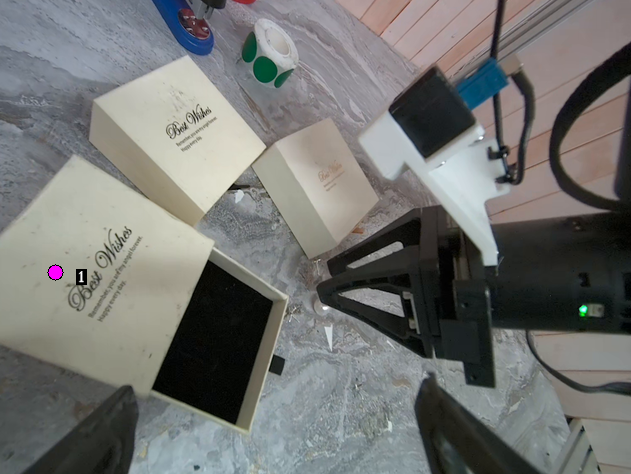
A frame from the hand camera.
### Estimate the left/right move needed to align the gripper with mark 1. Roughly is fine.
Left 9cm.

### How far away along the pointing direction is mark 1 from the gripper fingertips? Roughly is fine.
About 3cm.

